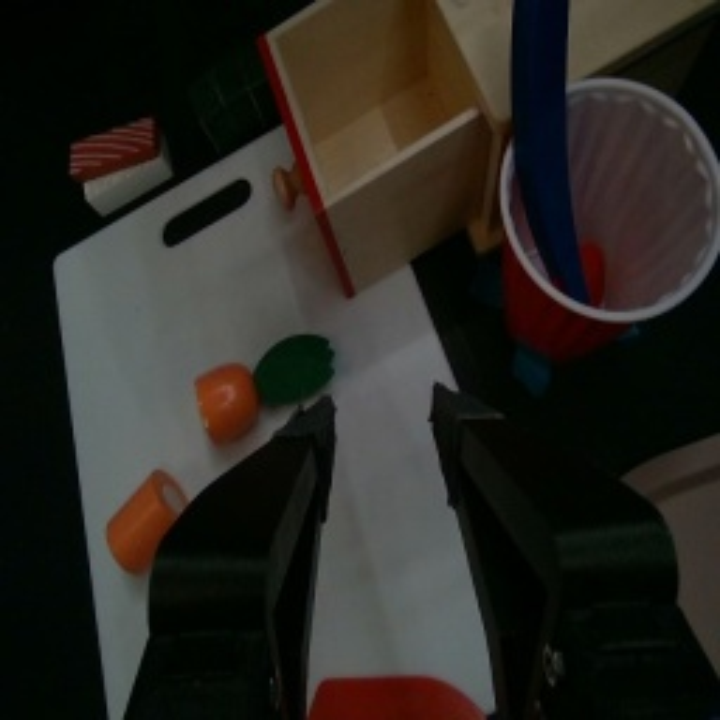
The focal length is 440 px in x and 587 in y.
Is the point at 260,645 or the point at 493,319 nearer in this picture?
the point at 260,645

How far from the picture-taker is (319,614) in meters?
0.268

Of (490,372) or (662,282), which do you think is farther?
(490,372)

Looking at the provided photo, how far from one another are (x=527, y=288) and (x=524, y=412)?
0.088 m

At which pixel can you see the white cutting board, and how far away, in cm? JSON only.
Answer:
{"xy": [201, 352], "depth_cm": 32.9}

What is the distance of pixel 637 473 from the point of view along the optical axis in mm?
258

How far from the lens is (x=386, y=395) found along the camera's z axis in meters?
0.299

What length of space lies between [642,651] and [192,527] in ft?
0.242

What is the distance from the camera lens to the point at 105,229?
1.229 feet

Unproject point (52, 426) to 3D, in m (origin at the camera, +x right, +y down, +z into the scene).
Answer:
(-0.236, 0.039, 0.332)

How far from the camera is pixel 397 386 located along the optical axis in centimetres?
30.0

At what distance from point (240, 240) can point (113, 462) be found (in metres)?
0.155

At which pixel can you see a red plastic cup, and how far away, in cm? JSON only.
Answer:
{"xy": [611, 203], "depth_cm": 24.9}

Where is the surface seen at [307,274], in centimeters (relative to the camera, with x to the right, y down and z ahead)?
(-4.1, -4.7, 33.3)

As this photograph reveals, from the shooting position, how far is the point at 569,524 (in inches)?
2.88

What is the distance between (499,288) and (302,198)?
161 millimetres

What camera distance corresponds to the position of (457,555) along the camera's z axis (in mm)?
266

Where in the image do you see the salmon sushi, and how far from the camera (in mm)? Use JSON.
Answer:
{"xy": [119, 147], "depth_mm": 355}

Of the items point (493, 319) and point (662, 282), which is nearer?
point (662, 282)

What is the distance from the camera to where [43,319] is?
14.20 inches

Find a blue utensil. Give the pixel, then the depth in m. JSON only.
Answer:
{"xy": [541, 127], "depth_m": 0.201}
